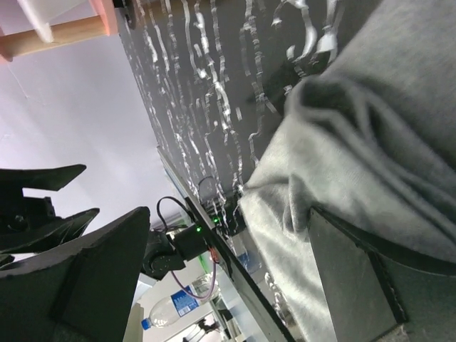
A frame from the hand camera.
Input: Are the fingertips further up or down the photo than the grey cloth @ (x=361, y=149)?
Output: down
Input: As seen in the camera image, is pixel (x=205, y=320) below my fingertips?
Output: yes
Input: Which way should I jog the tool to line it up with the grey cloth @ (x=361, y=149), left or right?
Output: right
